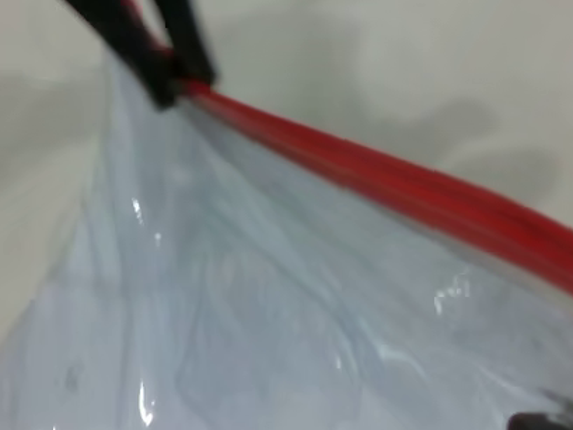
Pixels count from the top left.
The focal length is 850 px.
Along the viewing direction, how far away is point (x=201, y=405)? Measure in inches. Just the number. 10.3
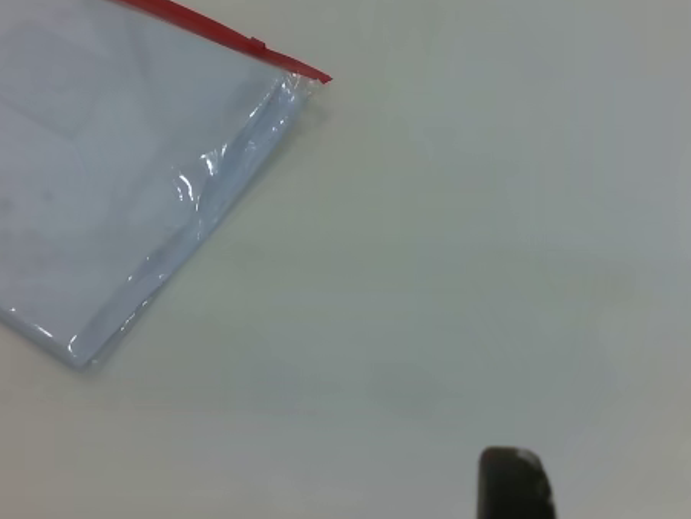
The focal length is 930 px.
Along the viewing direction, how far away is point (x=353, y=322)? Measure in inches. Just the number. 20.3
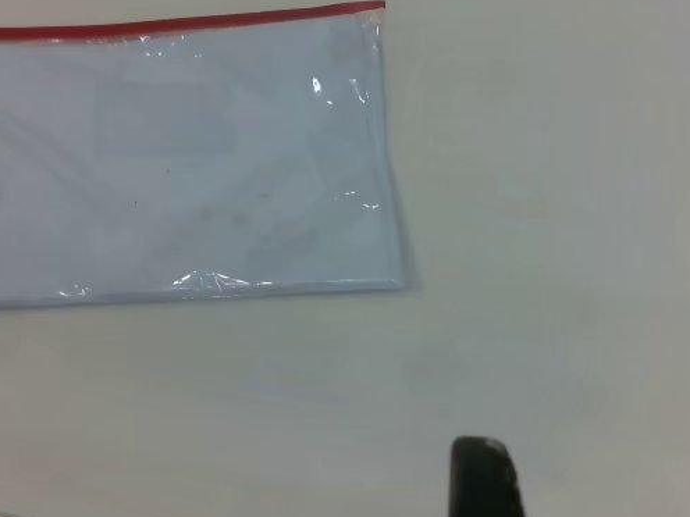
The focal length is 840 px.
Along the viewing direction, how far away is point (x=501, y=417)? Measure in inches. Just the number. 19.4
